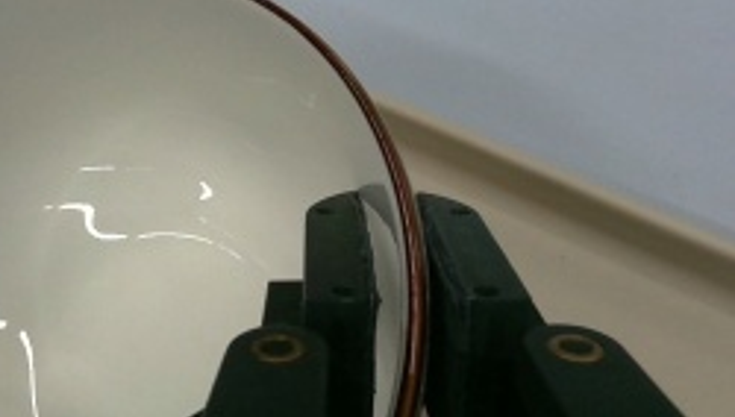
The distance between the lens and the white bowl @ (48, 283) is 5 inches.
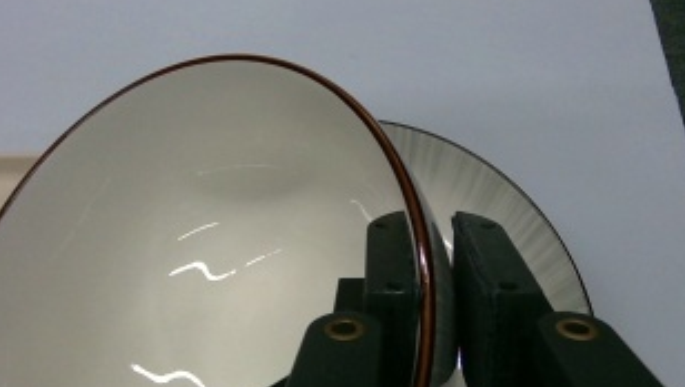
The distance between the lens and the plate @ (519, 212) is 6 inches.
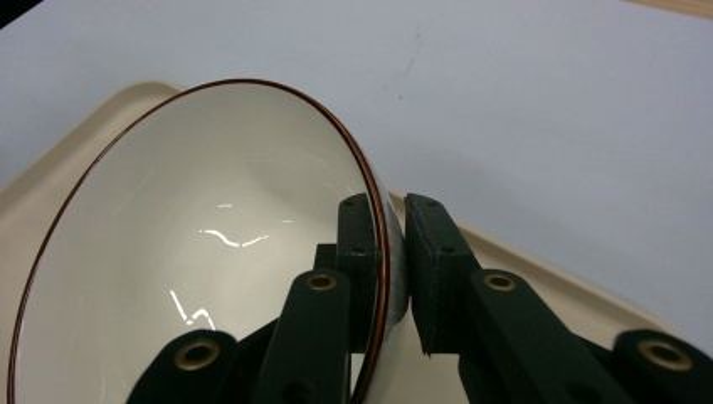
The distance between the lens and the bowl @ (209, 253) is 5 inches.
